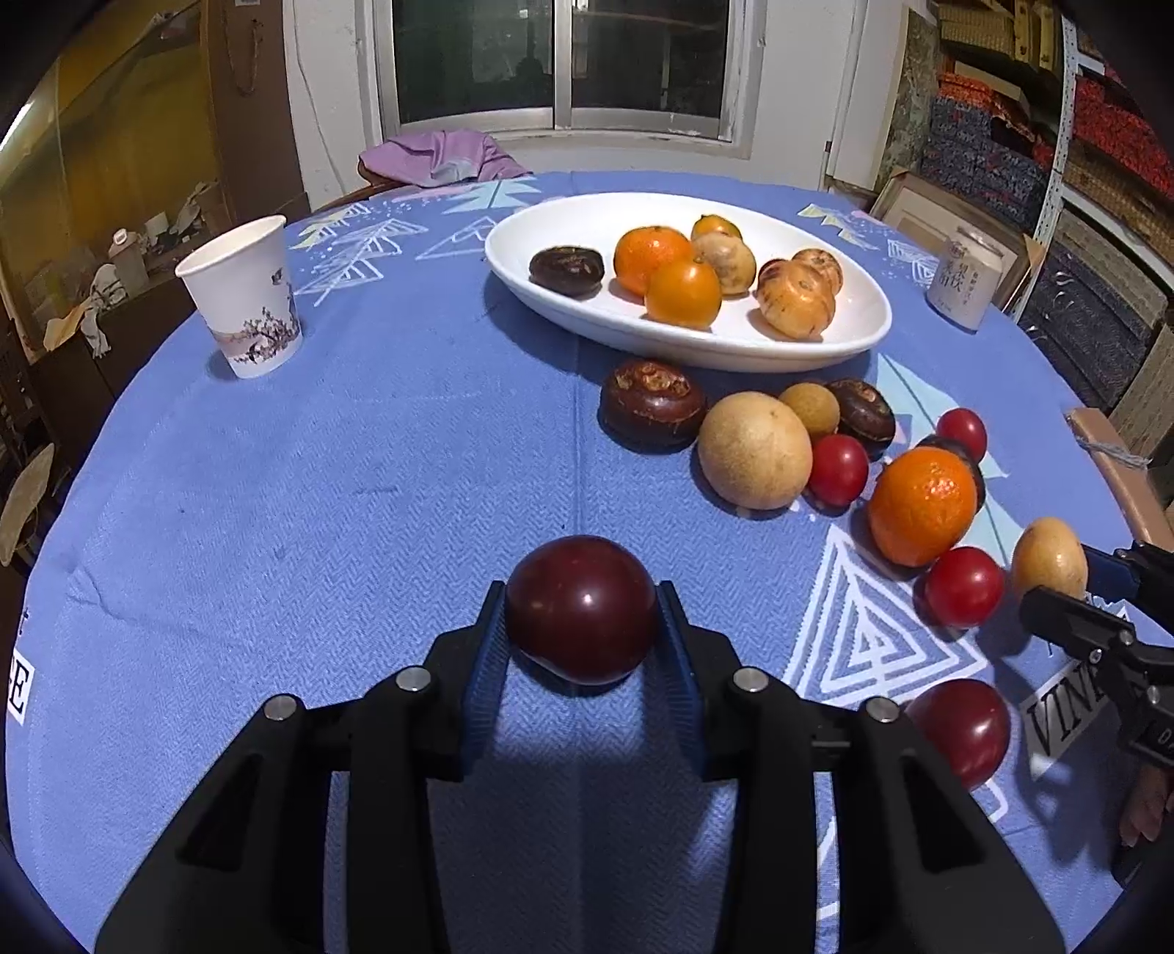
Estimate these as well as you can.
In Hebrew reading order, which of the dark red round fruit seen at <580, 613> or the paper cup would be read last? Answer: the paper cup
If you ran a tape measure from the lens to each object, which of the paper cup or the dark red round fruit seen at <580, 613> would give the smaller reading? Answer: the dark red round fruit
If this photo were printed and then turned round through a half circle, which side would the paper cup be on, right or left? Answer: right
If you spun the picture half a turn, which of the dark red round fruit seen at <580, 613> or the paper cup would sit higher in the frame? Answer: the dark red round fruit
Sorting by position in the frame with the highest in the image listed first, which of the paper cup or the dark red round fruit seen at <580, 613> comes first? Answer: the paper cup
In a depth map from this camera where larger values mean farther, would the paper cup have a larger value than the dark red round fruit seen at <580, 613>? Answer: yes
